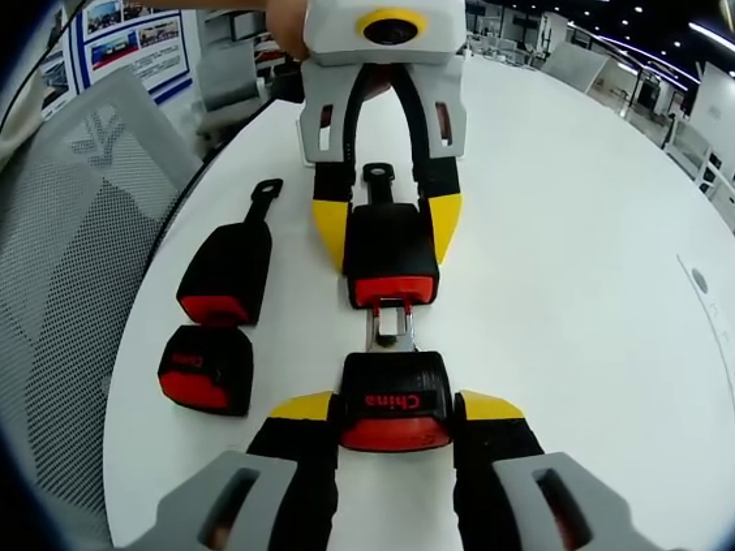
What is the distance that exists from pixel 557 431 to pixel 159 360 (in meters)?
0.26

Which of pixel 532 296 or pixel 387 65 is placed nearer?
pixel 387 65

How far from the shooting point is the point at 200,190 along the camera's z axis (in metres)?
0.27

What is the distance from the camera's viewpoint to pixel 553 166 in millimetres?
285

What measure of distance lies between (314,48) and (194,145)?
2.22 meters

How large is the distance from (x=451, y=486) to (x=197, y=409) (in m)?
0.14

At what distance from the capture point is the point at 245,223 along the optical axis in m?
0.18

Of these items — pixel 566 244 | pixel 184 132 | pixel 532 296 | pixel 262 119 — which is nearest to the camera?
pixel 532 296

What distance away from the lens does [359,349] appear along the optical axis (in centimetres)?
15.2

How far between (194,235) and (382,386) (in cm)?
21.6

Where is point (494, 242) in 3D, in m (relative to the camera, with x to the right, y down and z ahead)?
(0.100, -0.026, 0.201)

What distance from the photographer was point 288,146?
12.40 inches

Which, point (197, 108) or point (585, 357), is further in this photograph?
point (197, 108)

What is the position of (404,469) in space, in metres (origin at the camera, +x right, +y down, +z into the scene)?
(0.017, 0.095, 0.110)

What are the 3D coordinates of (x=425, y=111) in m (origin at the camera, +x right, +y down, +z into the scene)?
(0.032, -0.096, 0.138)

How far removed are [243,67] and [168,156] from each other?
1.95 m

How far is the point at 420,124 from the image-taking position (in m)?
0.15

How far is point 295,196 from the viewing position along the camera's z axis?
244 mm

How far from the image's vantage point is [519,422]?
7.4 centimetres

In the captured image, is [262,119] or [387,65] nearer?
[387,65]

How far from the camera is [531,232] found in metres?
0.21

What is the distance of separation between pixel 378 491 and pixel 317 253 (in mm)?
159

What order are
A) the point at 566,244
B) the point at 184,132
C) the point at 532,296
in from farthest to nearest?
the point at 184,132 > the point at 566,244 > the point at 532,296
